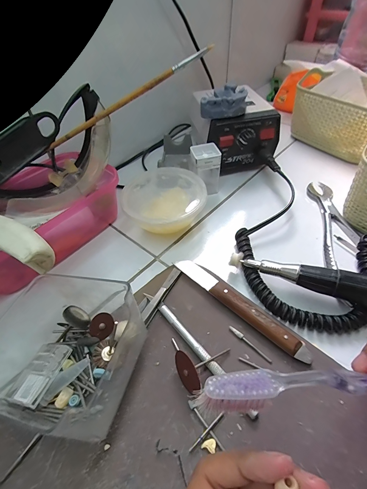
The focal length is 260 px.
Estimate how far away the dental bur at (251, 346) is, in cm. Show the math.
Edge pixels: (229, 326), (272, 361)
Actual size across the view ≈ 4.9 cm
Size in the image = √((272 − 229)² + (361 − 326)²) = 55 px
Distance = focal length × actual size ÷ size in the image = 260 × 4.9 ÷ 55 = 23.2 cm
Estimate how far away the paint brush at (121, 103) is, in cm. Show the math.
Edge pixels: (49, 148), (213, 45)
Actual size across the view ≈ 20.0 cm
Size in the image = √((213 − 49)² + (148 − 45)²) = 194 px
Distance = focal length × actual size ÷ size in the image = 260 × 20.0 ÷ 194 = 26.8 cm
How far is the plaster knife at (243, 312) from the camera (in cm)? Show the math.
Edge pixels: (181, 260), (312, 360)
Actual size across the view ≈ 15.8 cm
Size in the image = √((312 − 181)² + (360 − 260)²) = 165 px
Distance = focal length × actual size ÷ size in the image = 260 × 15.8 ÷ 165 = 24.9 cm
